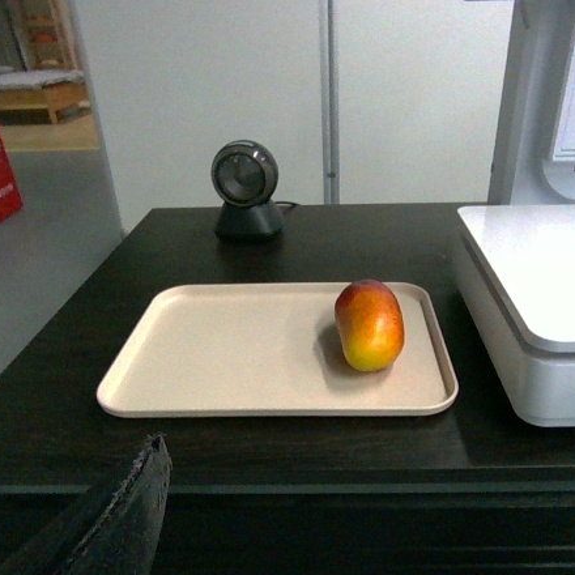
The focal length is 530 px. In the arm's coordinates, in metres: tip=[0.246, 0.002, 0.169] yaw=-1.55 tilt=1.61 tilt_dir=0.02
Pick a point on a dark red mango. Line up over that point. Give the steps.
Dark red mango: pixel (370, 327)
Spot straight below the gripper: below the picture
Gap right in the picture ≈ 0.024 m
Gap up in the picture ≈ 0.313 m
Picture right, in the arm's axes = (cos(yaw), sin(yaw)) = (cos(-1.55), sin(-1.55)) = (0.021, -1.000)
Picture up, in the arm's axes = (-sin(yaw), cos(yaw)) = (1.000, 0.021)
Move = gap right × picture right + gap up × picture up = 0.024 × (0.021, -1.000) + 0.313 × (1.000, 0.021) = (0.314, -0.017) m
Goal = tip + move = (0.246, 0.002) + (0.314, -0.017) = (0.560, -0.015) m
Length of the move = √(0.314² + (-0.017)²) = 0.314 m
Lined up before the move (within 0.02 m)? 0.314 ≥ 0.02, so no
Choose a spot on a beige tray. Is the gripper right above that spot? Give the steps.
Beige tray: pixel (228, 354)
Spot straight below the gripper: below the picture
Gap right in the picture ≈ -0.108 m
Gap up in the picture ≈ 0.349 m
Picture right, in the arm's axes = (cos(yaw), sin(yaw)) = (cos(-1.55), sin(-1.55)) = (0.021, -1.000)
Picture up, in the arm's axes = (-sin(yaw), cos(yaw)) = (1.000, 0.021)
Move = gap right × picture right + gap up × picture up = -0.108 × (0.021, -1.000) + 0.349 × (1.000, 0.021) = (0.347, 0.115) m
Goal = tip + move = (0.246, 0.002) + (0.347, 0.115) = (0.593, 0.117) m
Length of the move = √(0.347² + 0.115²) = 0.366 m
Lined up (within 0.02 m)? 0.366 ≥ 0.02, so no
